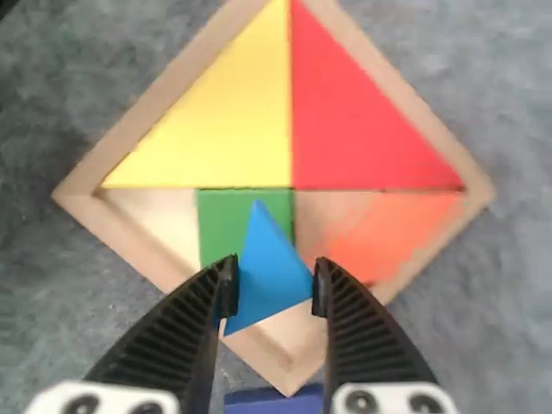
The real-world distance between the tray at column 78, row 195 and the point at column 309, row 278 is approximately 9 cm.
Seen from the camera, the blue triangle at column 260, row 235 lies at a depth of 12 cm.
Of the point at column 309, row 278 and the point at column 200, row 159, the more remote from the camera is the point at column 200, row 159.
